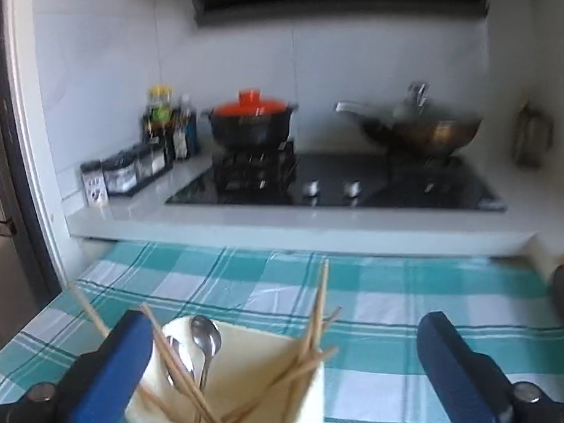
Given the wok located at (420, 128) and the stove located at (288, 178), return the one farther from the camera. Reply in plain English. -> The stove, it's more distant.
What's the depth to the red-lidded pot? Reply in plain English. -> Somewhere near 89.3 cm.
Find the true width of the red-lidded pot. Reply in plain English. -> Probably around 20.6 cm.
